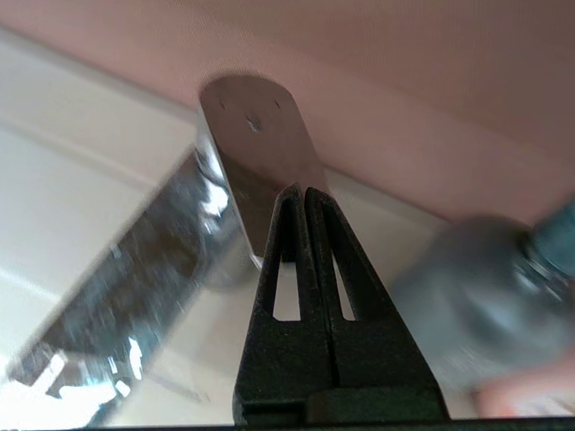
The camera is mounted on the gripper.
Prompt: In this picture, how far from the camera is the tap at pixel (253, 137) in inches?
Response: approx. 5.9 in

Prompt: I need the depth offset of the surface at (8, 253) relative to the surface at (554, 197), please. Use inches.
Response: approx. 2.1 in

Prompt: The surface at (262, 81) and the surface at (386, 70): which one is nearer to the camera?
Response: the surface at (262, 81)

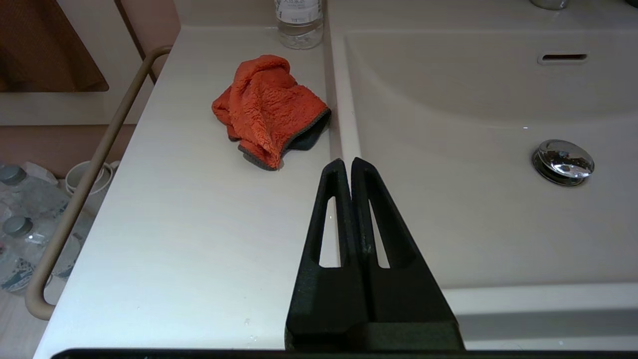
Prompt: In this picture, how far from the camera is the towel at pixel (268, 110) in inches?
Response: approx. 12.7 in

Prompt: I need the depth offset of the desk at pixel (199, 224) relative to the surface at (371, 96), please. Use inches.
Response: approx. -5.3 in

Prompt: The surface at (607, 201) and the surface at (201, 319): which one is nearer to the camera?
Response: the surface at (201, 319)

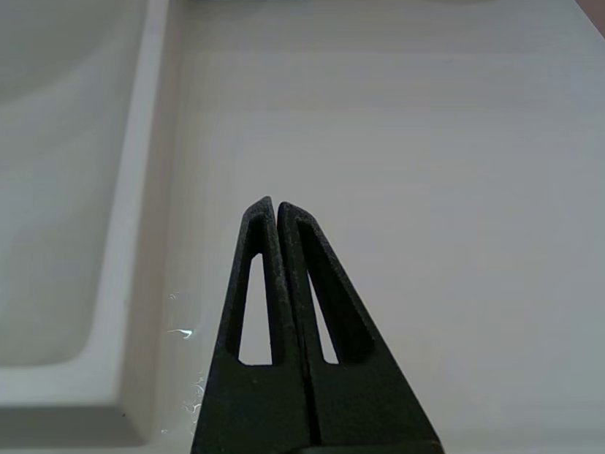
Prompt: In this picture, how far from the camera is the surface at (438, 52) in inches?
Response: approx. 16.7 in

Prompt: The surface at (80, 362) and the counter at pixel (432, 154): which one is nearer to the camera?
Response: the surface at (80, 362)

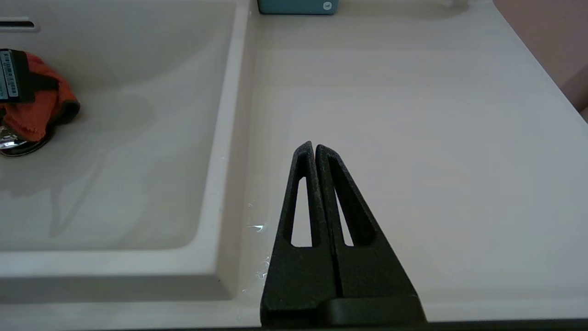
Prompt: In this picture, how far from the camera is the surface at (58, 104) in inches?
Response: approx. 14.7 in

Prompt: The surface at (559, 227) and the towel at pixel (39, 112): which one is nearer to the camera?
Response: the surface at (559, 227)

